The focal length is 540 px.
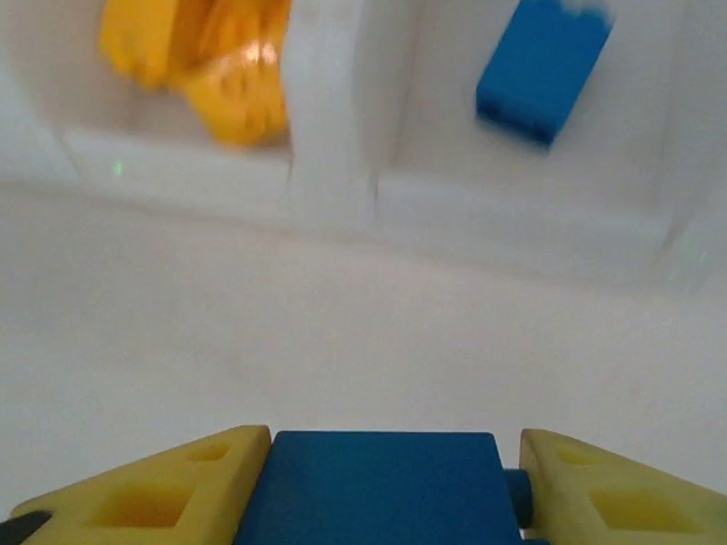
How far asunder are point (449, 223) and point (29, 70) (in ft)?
0.503

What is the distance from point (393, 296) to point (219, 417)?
91mm

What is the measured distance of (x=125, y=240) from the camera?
248 mm

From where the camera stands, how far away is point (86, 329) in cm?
25.1

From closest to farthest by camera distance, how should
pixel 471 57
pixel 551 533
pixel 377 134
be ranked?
pixel 551 533 → pixel 377 134 → pixel 471 57

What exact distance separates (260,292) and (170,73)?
0.095 metres

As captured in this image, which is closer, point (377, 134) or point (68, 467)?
point (377, 134)

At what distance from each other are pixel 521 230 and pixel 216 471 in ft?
0.406

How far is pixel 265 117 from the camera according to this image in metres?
0.206

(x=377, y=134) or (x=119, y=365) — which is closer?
(x=377, y=134)

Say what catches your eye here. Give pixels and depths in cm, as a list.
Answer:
- yellow bricks (216, 37): 21.9 cm
- blue brick (382, 511): 7.6 cm

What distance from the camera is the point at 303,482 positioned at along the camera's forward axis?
0.271 ft

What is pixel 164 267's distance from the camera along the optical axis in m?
0.243

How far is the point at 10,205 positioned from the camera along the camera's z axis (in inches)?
10.36

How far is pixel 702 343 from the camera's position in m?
0.190

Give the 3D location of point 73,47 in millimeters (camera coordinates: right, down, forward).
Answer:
(-108, -84, 203)

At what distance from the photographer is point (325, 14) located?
145 millimetres

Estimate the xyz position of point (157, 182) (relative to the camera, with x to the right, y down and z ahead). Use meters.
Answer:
(-0.076, -0.034, 0.203)
